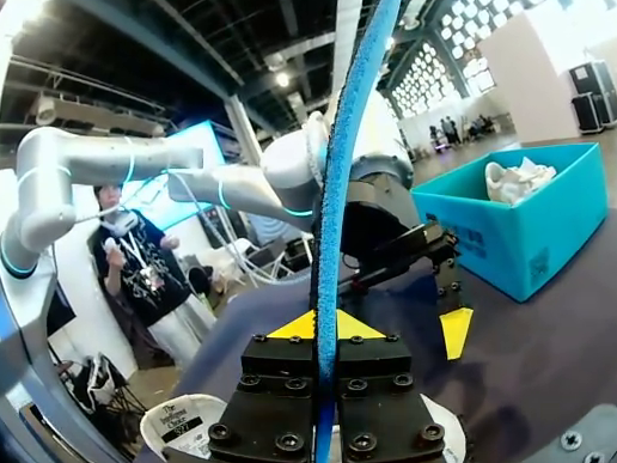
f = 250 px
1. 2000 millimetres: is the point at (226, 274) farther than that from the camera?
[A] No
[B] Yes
B
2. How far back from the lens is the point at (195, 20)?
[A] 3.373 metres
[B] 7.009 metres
A
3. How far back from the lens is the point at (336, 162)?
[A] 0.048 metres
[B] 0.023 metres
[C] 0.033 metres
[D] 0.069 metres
D
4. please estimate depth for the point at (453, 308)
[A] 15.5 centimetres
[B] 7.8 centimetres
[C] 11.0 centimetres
A
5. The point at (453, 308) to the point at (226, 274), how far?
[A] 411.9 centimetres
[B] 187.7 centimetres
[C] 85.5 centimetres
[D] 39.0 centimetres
A
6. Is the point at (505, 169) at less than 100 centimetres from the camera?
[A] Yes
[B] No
A
